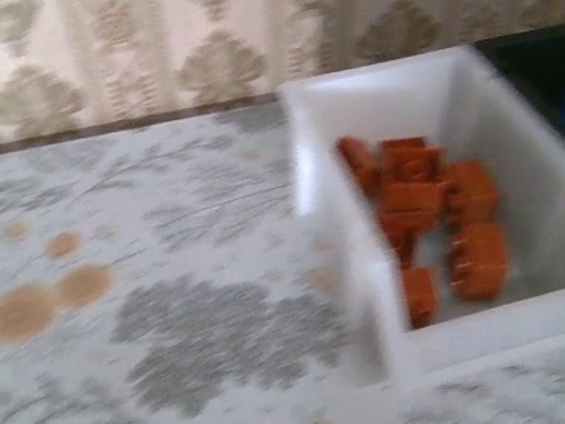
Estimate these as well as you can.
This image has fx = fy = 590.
Should the operator aim the camera further right or left to frame the brown lego at (x=478, y=259) in the middle? -> right
If you stood behind the camera looking the way it points, which hand would be on the side of the brown lego at (x=478, y=259): left or right? -> right
